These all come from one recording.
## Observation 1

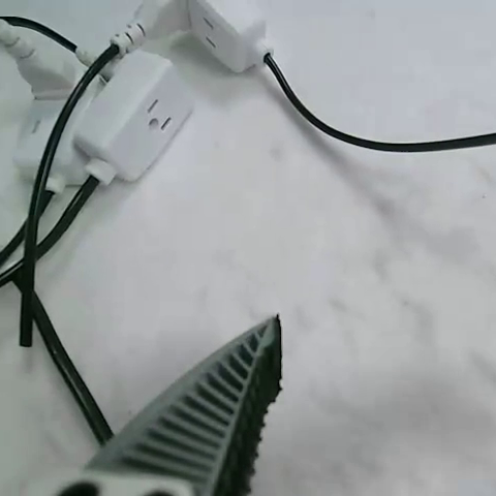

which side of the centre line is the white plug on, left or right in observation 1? Left.
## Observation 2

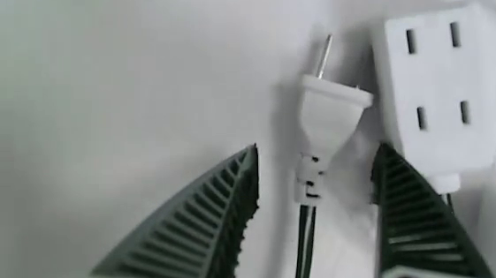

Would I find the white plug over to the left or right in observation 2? Right.
